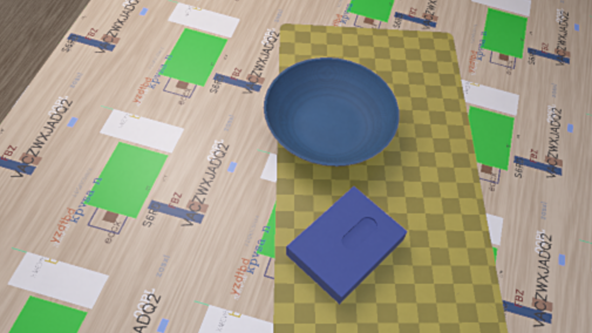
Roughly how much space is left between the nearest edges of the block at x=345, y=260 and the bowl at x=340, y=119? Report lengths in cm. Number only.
2.4
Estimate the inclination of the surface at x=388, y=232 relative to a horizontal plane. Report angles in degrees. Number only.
0
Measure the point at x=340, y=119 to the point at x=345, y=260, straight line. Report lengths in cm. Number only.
19.8
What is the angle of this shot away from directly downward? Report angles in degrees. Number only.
33
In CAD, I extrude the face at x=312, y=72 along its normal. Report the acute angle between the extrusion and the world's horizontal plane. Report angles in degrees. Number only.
39
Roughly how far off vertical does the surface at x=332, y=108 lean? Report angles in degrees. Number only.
90
